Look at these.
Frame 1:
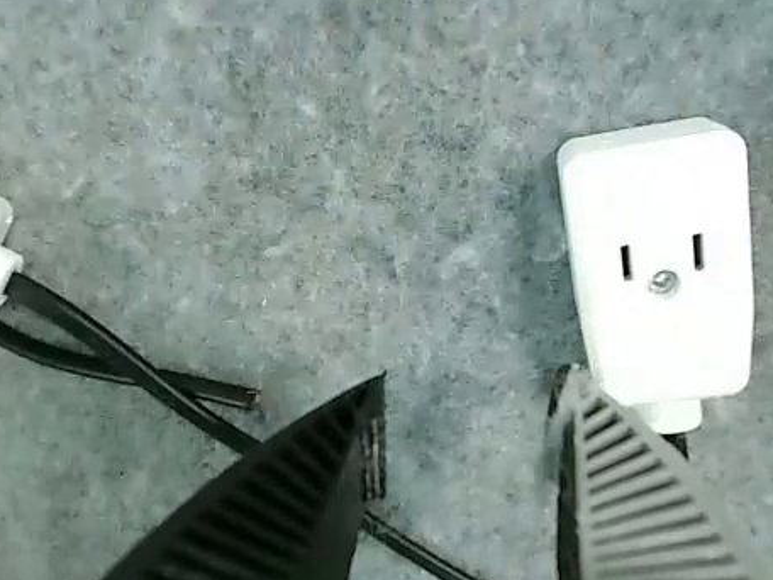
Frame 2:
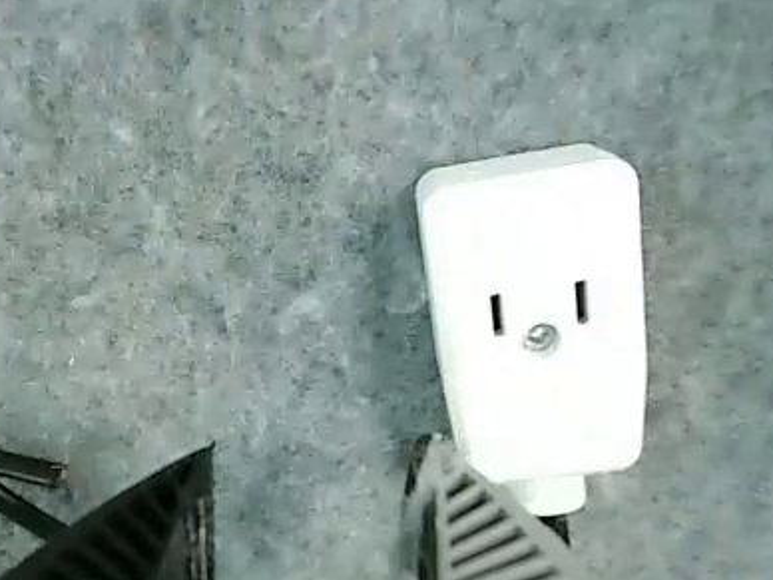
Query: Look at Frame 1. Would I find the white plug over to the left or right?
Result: right
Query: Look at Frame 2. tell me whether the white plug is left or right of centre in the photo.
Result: right
